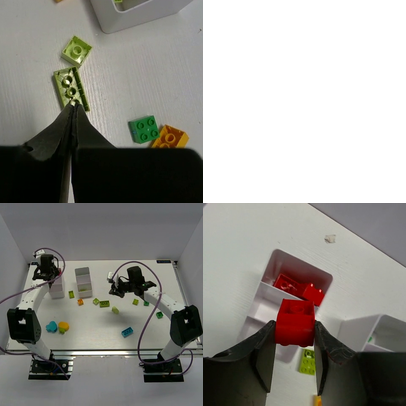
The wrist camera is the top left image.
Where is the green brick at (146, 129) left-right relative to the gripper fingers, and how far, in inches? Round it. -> 4 in right
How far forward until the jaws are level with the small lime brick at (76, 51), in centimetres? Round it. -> 15 cm
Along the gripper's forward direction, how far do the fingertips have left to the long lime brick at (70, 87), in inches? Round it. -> 4 in
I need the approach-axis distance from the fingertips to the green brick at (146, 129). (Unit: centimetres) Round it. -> 6 cm
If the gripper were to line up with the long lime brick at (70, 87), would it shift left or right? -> left
